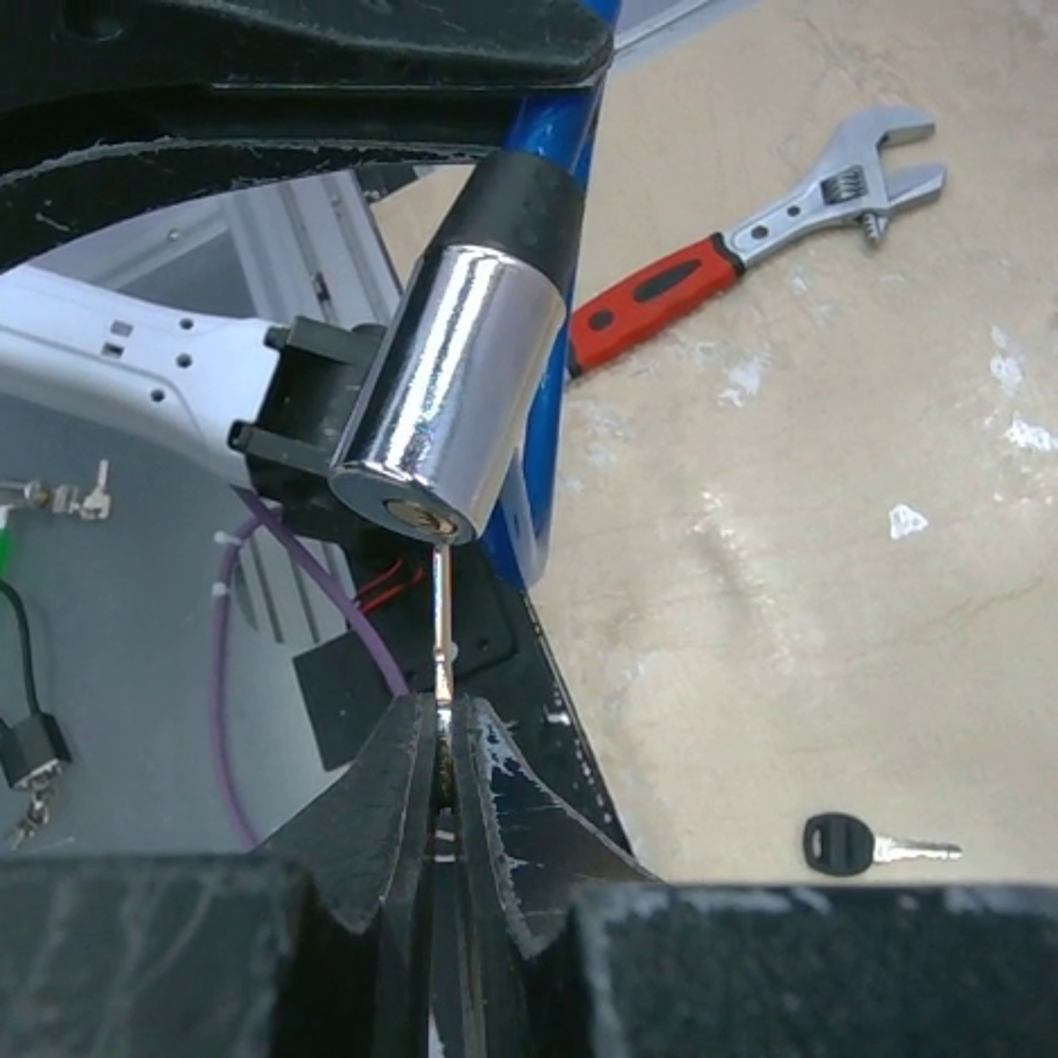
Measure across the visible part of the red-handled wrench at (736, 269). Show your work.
Real span ≈ 22.4 cm
Opposite edges: (590, 373), (932, 131)
Apparent span = √((932 - 590)² + (373 - 131)²) = 419 px
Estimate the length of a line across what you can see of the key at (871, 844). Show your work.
Real span ≈ 6.0 cm
Opposite edges: (804, 844), (950, 844)
Apparent span = 950 - 804 = 146 px
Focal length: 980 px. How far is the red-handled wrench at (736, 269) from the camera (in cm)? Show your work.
Distance from the camera = focal length × real span / apparent span = 980 × 22.4 / 419 = 52.4 cm
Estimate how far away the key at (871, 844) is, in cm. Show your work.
Distance from the camera = focal length × real span / apparent span = 980 × 6.0 / 146 = 40.3 cm
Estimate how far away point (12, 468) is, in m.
0.642
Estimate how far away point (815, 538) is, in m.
0.472
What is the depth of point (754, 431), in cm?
50.0
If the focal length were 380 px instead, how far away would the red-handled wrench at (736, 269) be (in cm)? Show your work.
Distance from the camera = focal length × real span / apparent span = 380 × 22.4 / 419 = 20.3 cm
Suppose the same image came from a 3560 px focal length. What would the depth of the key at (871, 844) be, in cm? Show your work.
Distance from the camera = focal length × real span / apparent span = 3560 × 6.0 / 146 = 146.3 cm
